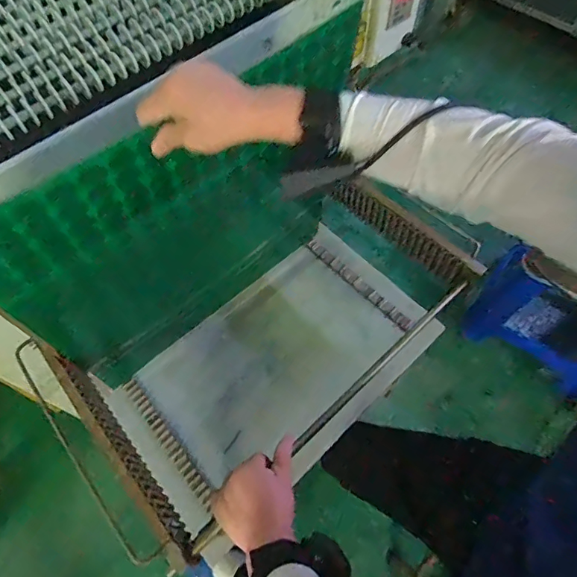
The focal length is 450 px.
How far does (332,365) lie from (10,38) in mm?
819

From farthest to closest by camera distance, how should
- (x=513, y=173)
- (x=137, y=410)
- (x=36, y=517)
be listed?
1. (x=36, y=517)
2. (x=137, y=410)
3. (x=513, y=173)

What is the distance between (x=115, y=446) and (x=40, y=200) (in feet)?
1.20

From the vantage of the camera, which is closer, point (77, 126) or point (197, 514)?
point (77, 126)

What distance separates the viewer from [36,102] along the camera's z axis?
0.58 meters

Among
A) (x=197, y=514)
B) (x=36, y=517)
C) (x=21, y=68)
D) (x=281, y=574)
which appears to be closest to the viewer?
(x=281, y=574)

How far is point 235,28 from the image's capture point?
2.394 ft

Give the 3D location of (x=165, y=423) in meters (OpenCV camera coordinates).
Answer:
(-0.237, 0.254, 0.874)

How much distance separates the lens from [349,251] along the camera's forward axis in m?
1.07

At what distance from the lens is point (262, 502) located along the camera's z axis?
1.864 ft

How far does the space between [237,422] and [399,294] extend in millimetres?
441

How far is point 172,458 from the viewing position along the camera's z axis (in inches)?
33.24

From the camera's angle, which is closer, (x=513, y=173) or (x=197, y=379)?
(x=513, y=173)

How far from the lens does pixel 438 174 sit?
405 mm

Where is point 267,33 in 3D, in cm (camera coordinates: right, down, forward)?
(-3.3, -40.0, 66.9)

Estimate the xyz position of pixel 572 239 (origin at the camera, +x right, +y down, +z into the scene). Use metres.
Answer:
(0.211, -0.038, 0.350)

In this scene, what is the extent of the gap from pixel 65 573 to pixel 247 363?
1084 mm

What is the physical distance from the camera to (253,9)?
2.360ft

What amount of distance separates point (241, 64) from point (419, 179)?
0.41 meters

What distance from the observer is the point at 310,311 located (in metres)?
1.00

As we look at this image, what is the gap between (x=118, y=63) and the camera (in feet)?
2.02

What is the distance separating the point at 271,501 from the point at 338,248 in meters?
0.61

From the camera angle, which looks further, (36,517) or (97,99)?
(36,517)
